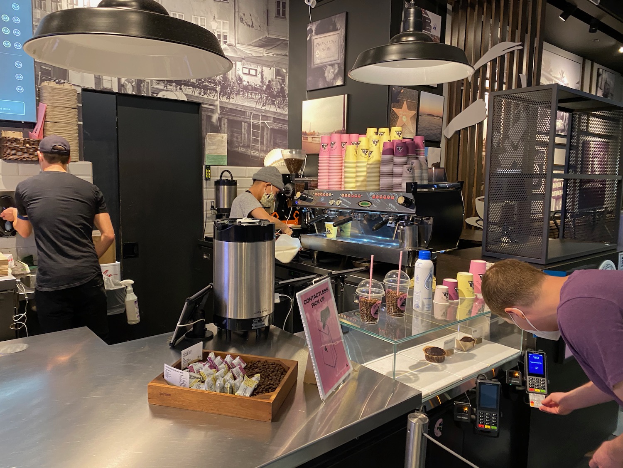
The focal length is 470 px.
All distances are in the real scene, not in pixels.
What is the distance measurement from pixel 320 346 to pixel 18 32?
3.55 meters

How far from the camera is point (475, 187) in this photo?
4.56m

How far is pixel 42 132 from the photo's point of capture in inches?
140

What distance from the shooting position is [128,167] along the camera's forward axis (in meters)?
4.17

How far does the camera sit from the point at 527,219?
2.52m

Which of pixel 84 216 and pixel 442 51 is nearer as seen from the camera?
pixel 442 51

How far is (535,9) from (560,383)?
321 centimetres

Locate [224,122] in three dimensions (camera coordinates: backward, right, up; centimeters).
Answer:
(-479, -89, 113)

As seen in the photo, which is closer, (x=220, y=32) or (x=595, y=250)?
(x=595, y=250)

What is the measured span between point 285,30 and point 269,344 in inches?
169

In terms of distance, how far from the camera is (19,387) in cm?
137

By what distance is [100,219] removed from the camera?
3.19 meters

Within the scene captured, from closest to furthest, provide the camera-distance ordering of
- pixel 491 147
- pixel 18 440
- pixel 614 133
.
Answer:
pixel 18 440 → pixel 491 147 → pixel 614 133

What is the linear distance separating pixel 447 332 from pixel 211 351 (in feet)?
3.52

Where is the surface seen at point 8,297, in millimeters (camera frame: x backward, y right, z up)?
(-2939, -1886, -396)

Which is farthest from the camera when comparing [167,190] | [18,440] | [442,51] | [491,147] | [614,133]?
[167,190]

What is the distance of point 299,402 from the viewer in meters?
1.34

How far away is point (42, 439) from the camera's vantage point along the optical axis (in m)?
1.11

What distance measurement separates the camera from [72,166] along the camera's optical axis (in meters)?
3.74

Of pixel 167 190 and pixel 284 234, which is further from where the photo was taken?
pixel 167 190

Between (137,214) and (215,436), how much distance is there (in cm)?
344

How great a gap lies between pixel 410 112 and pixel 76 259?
3.07m

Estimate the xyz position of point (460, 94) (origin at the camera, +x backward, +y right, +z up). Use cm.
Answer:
(-468, 148, 139)
